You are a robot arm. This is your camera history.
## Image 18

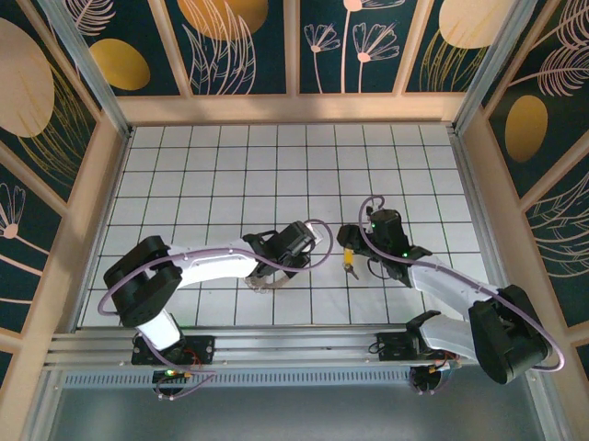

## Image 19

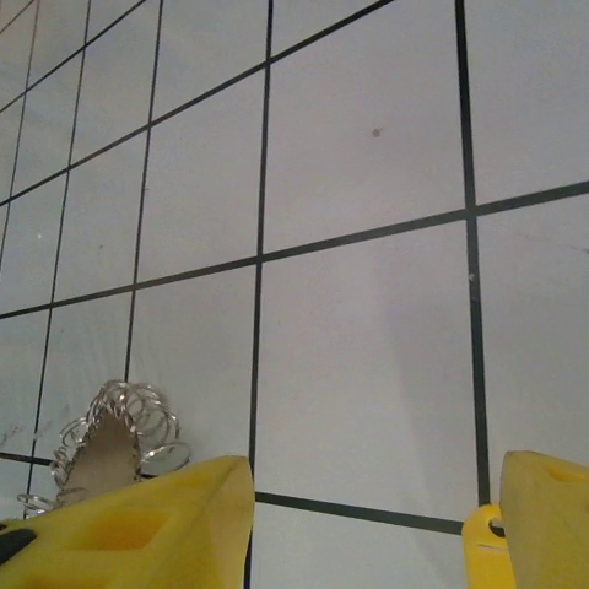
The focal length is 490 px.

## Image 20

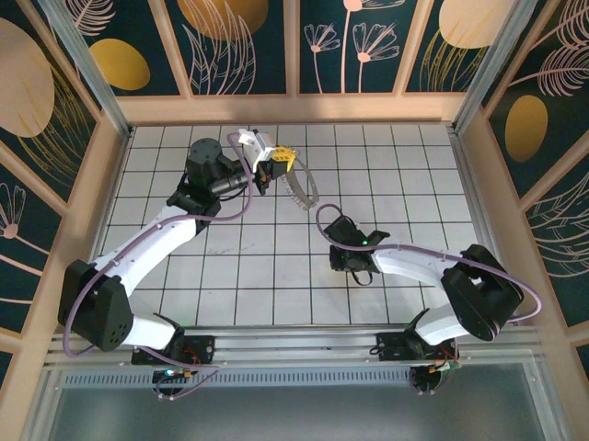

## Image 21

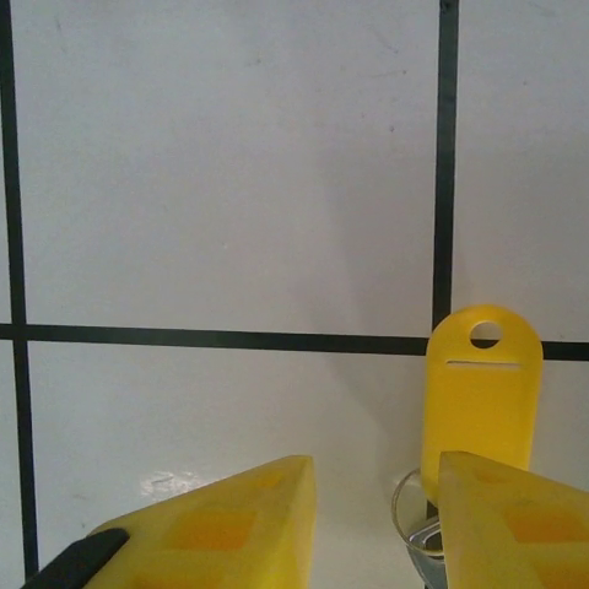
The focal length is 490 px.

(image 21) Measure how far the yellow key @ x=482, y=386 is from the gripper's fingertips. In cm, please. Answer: About 2.7 cm.
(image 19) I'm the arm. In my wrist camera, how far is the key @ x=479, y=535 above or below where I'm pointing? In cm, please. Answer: Shift 4.6 cm down to line up.
